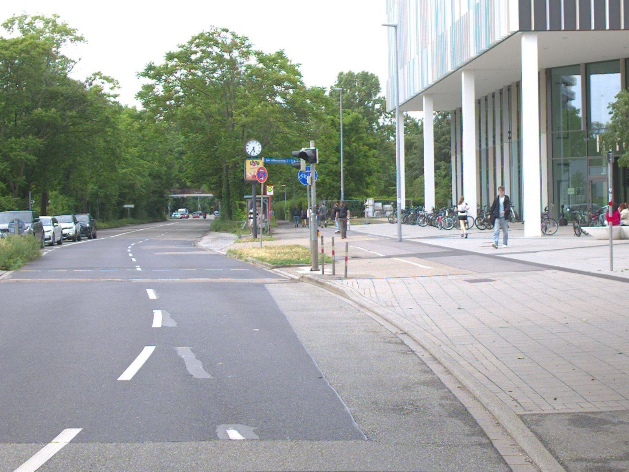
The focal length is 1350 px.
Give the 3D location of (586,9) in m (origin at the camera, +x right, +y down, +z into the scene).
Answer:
(10.76, -8.91, 53.21)

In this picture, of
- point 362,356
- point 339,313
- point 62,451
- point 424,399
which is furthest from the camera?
point 339,313

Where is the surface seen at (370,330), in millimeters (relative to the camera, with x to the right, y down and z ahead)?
(717, 1211, 17351)

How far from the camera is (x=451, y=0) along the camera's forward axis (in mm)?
71318

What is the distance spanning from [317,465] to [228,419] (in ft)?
6.45

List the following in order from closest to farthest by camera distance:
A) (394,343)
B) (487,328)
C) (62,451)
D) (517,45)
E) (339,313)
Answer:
1. (62,451)
2. (394,343)
3. (487,328)
4. (339,313)
5. (517,45)

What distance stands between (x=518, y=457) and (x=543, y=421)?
4.23 ft

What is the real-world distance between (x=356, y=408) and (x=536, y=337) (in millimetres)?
5421

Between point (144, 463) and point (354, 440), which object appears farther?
point (354, 440)

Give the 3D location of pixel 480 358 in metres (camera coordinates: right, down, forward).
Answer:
(1.67, 1.23, 13.57)

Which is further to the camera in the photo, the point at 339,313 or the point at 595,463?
the point at 339,313

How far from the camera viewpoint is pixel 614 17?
53344 mm

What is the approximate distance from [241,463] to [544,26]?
154 feet

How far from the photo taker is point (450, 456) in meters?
8.36

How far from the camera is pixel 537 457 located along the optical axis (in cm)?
827

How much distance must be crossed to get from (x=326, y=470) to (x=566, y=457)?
1.53 m

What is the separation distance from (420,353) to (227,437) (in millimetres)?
5627

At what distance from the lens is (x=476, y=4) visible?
63.8 meters

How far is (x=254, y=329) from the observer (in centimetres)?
1747

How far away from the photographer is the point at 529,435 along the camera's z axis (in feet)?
29.2

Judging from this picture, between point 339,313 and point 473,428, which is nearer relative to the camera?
point 473,428

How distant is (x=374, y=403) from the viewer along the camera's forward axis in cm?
1064

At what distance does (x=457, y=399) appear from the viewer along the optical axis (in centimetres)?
1092
